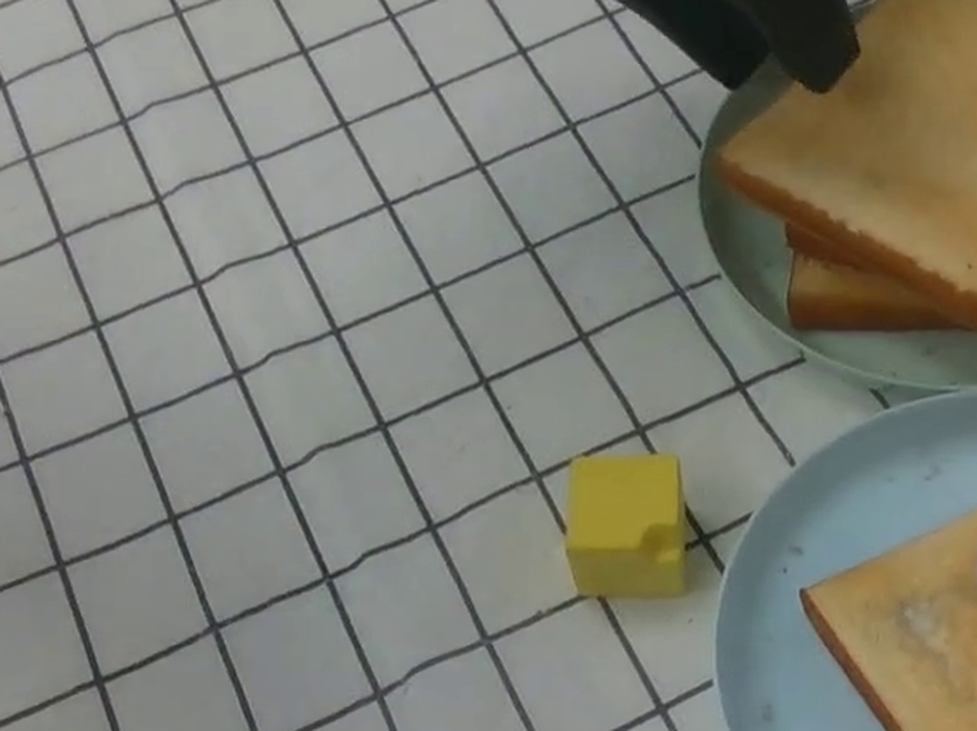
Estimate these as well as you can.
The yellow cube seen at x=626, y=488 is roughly 4 centimeters across.
